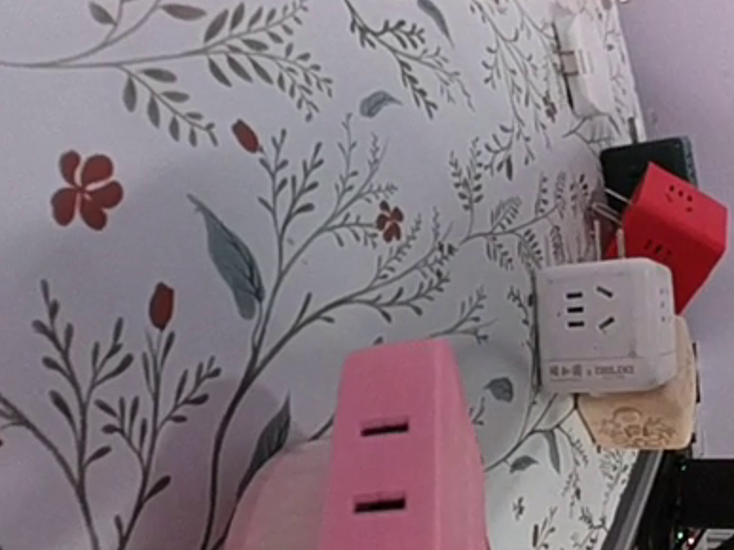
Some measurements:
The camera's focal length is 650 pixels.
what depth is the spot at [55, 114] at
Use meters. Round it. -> Close to 0.12 meters.
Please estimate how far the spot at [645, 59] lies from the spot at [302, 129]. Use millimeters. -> Estimated: 541 millimeters.
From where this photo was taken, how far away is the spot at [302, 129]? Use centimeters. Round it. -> I'd estimate 17 centimeters.
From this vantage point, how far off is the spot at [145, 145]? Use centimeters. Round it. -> 13 centimeters or so.
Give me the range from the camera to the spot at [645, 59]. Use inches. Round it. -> I'd estimate 23 inches.
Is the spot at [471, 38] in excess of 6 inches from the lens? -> Yes.
